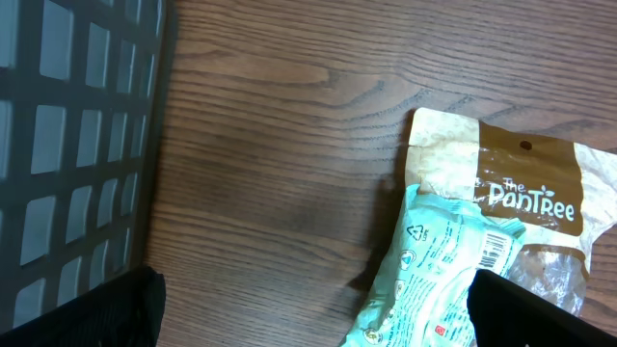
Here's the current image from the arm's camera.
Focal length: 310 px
gripper advance to level with the teal packet = 7.4cm
gripper advance to level with the PanTree pouch seen at (536, 178) = 10.4cm
the teal packet side relative to gripper (left/right) = right
sideways move to the PanTree pouch seen at (536, 178) = right by 14.4cm
